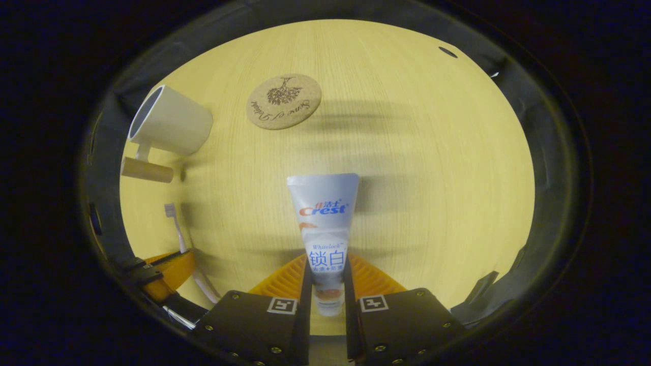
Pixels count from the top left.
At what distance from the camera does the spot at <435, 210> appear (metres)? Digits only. 0.152
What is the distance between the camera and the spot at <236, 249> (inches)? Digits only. 6.9
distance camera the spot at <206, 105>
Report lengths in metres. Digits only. 0.179
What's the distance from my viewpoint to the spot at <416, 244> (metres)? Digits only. 0.155
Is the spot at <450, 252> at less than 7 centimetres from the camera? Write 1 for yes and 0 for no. 0
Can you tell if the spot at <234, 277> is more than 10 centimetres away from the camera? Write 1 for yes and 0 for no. 1
